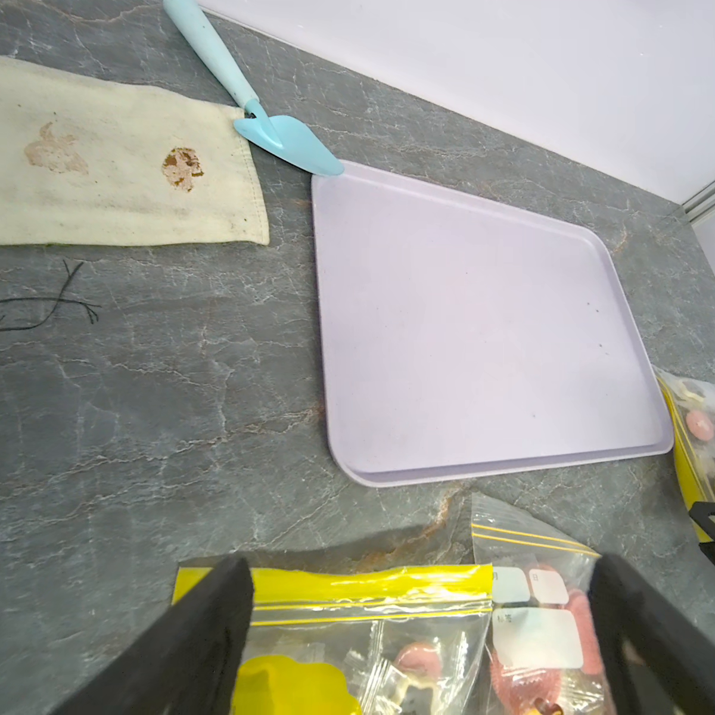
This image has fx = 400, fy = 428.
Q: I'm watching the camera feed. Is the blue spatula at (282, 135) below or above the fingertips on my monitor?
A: Above
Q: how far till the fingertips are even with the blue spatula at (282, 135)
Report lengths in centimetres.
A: Approx. 33.3 centimetres
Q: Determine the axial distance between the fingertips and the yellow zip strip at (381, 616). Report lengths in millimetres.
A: Approx. 74 millimetres
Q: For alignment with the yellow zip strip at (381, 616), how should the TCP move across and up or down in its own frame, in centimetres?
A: Left by 1.7 centimetres / down by 13.5 centimetres
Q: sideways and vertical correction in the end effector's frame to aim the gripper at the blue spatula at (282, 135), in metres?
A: Left by 0.114 metres / up by 0.088 metres
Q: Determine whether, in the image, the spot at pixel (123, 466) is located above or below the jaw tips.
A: Above
